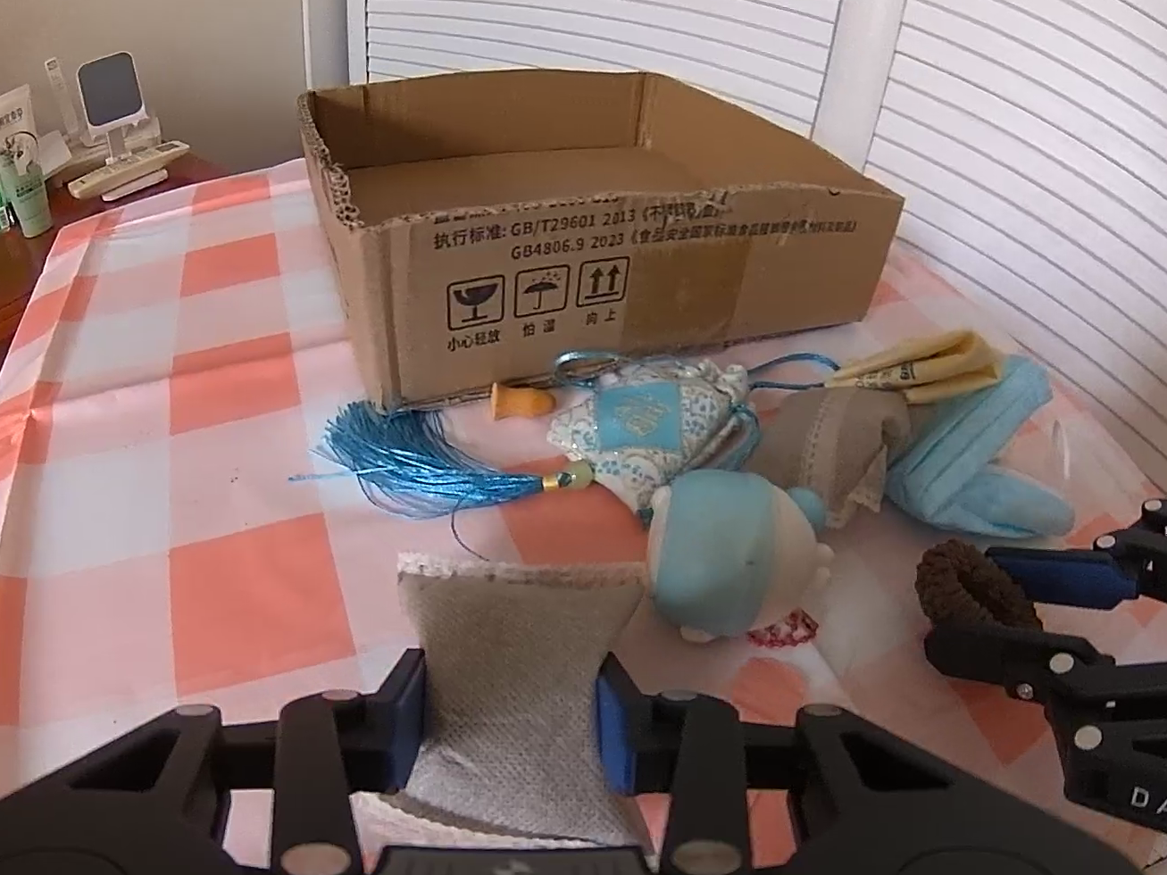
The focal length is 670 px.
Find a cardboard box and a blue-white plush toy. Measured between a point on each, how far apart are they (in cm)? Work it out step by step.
Cardboard box: pixel (511, 220), depth: about 19.8 cm
Blue-white plush toy: pixel (734, 550), depth: about 16.0 cm
Offset across the image: about 11.6 cm
Depth offset = 19.8 - 16.0 = 3.8 cm
Straight-line distance = sqrt(offset across the image^2 + depth offset^2) = sqrt(11.6^2 + 3.8^2) = 12.2 cm
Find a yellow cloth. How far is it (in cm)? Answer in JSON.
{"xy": [928, 369], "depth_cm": 20.7}
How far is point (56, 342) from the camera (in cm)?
27.0
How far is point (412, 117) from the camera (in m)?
0.375
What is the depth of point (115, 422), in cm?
23.6
